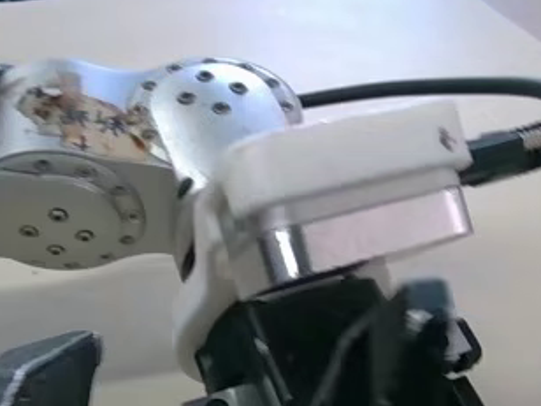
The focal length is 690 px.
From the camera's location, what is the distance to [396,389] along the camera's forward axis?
0.214 feet

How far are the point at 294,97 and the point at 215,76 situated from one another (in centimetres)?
2.6

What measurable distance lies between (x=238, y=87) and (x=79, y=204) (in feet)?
0.20

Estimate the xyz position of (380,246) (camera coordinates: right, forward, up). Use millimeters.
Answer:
(18, 112, -7)

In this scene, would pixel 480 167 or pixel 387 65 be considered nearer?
pixel 480 167

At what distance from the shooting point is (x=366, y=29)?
49.9 centimetres

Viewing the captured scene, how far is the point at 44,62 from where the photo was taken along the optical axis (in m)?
0.22

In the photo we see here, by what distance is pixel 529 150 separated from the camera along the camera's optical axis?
13.7 cm

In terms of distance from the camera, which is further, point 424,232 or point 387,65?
point 387,65

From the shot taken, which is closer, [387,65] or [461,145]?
[461,145]

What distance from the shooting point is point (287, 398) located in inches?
5.23

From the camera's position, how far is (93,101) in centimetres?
21.6

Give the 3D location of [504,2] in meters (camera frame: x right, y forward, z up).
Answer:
(0.179, 0.537, 0.152)

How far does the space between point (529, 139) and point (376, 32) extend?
14.59 inches

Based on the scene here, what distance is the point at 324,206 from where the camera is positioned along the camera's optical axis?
111 millimetres

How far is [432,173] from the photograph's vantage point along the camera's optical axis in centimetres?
11.5

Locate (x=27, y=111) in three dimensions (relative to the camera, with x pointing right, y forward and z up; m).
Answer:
(-0.072, 0.209, 0.027)

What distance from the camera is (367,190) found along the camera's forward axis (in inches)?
4.42

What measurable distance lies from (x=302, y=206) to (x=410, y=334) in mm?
48
